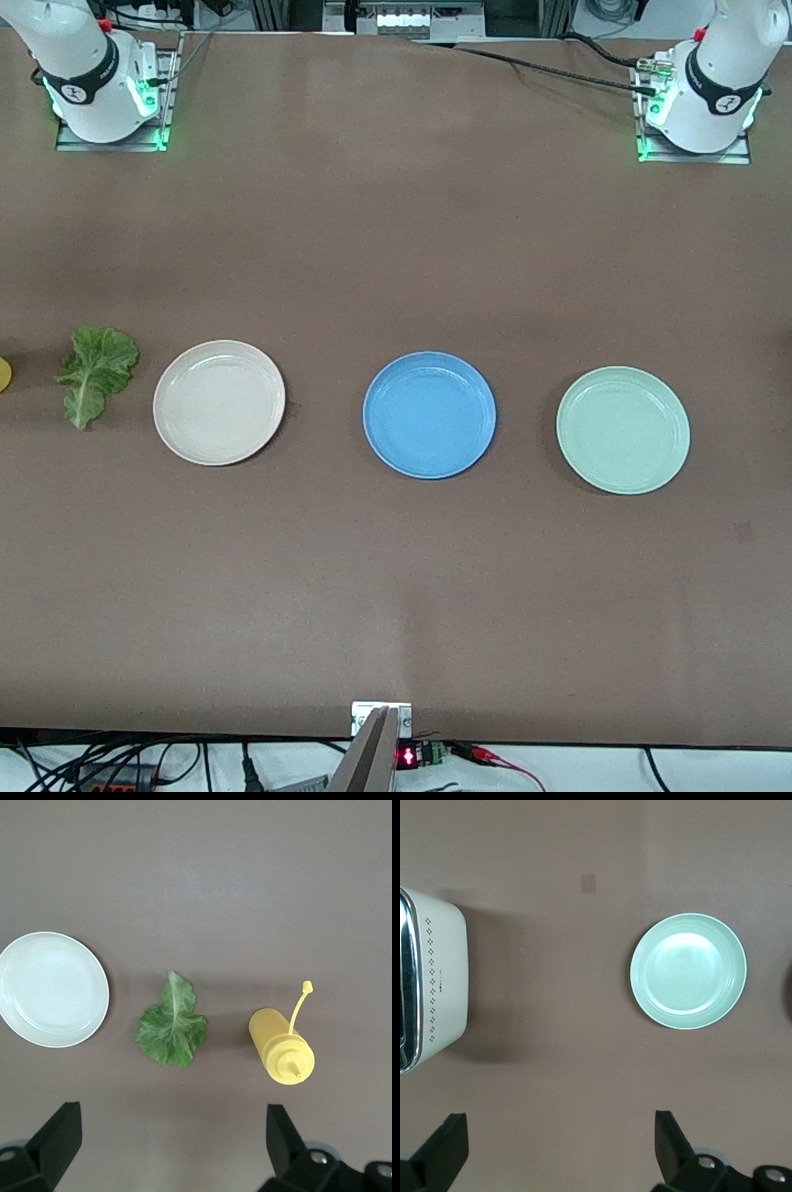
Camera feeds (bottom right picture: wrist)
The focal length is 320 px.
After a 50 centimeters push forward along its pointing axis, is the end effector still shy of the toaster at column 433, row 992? no
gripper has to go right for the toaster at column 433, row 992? no
